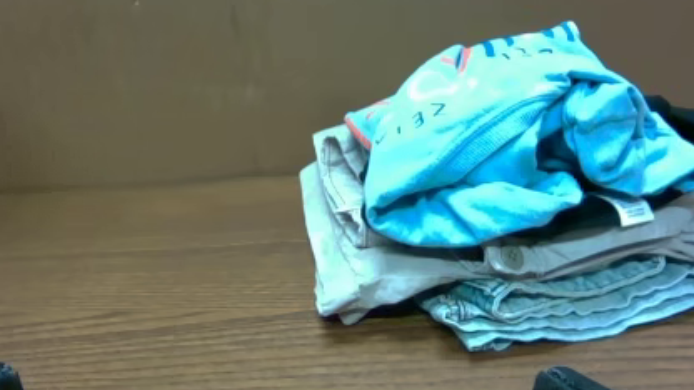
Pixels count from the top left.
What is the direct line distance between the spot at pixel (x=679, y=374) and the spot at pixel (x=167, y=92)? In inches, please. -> Roughly 20.3 inches.
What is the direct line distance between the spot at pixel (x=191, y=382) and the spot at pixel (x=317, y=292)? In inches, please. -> Roughly 4.4 inches.
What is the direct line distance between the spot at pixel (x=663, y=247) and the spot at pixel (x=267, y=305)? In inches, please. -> Roughly 10.7 inches.
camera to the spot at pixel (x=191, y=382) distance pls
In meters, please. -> I'd say 0.346 meters.
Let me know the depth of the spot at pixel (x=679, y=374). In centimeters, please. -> 34.0 centimeters or so.
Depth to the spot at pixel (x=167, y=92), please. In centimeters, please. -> Its depth is about 58.9 centimeters.
